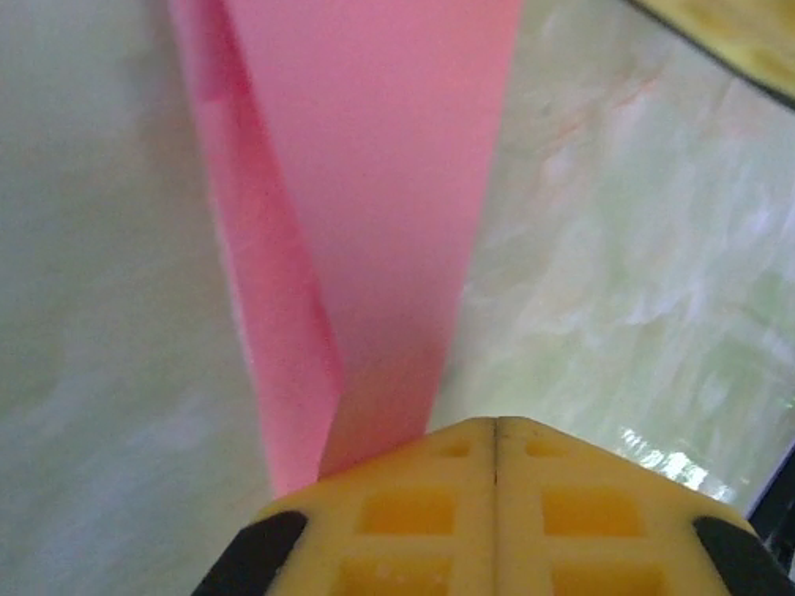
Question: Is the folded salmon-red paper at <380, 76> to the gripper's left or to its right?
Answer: Easy: left.

